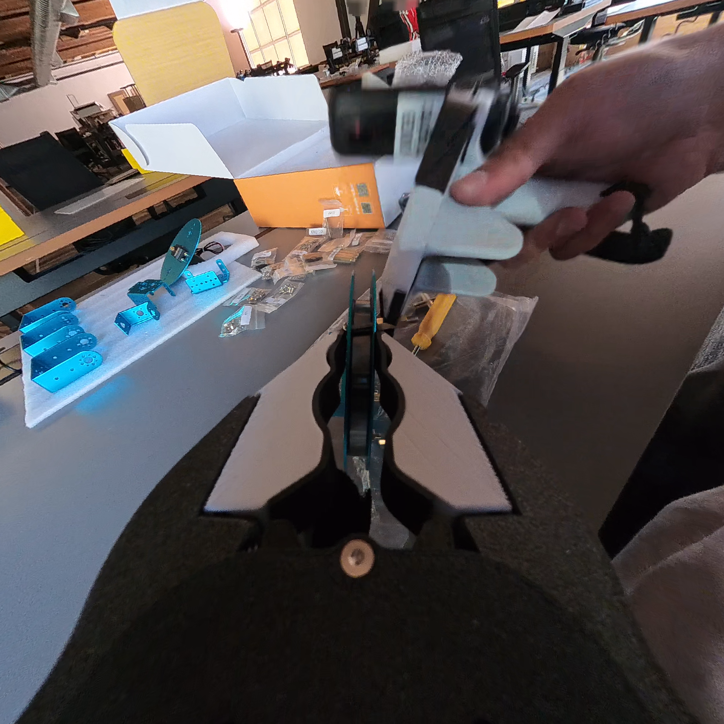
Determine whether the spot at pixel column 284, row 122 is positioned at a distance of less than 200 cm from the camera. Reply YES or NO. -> YES
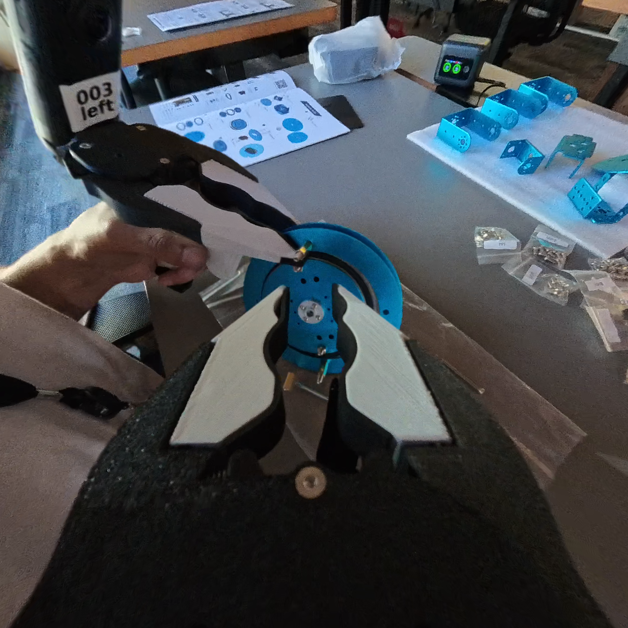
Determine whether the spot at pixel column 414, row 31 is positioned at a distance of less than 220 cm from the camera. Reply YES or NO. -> NO
